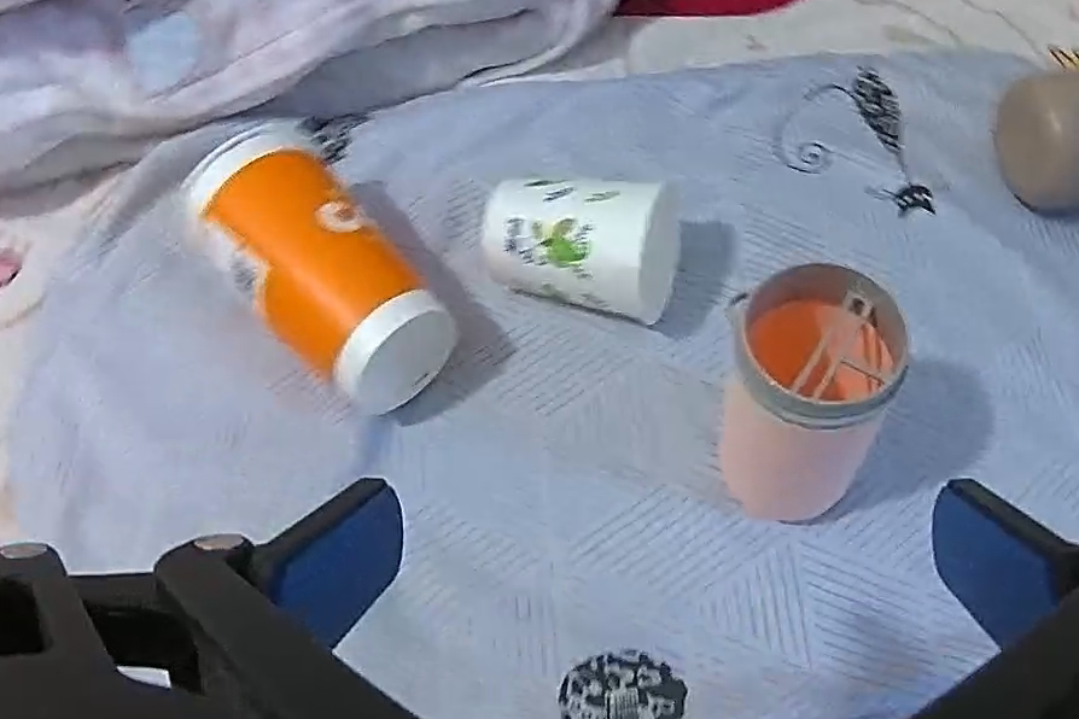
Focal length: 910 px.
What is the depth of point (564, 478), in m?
0.39
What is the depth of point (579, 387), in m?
0.41
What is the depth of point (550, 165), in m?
0.49
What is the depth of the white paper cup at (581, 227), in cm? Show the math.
Physical span ~ 5.7 cm
Opposite edges: (572, 305), (587, 179)
Apparent span = sqrt((587 - 572)**2 + (305 - 179)**2) = 127 px
Depth = focal length * physical span / apparent span = 910 * 5.7 / 127 = 40.8 cm
